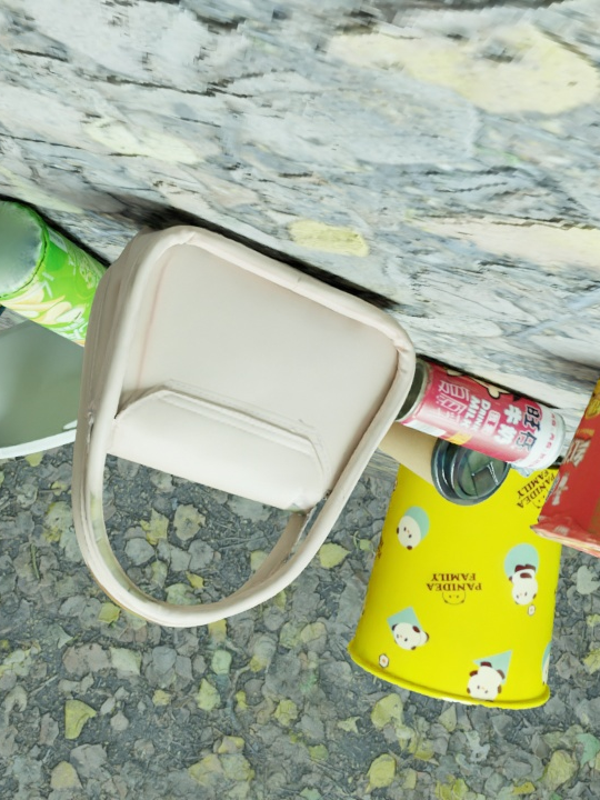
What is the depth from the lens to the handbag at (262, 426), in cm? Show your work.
Edges: (286, 264), (124, 610)
Physical size across the line of sight ≈ 23.7 cm
Size in the image = √((286 - 124)² + (610 - 264)²) = 382 px
Focal length ≈ 1020 px
Distance = focal length · physical size / size in the image = 1020 · 23.7 / 382 = 63.3 cm
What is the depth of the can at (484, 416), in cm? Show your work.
Edges: (409, 391), (565, 450)
Physical size across the line of sight ≈ 13.2 cm
Size in the image = √((565 - 409)² + (450 - 391)²) = 167 px
Distance = focal length · physical size / size in the image = 1020 · 13.2 / 167 = 80.6 cm
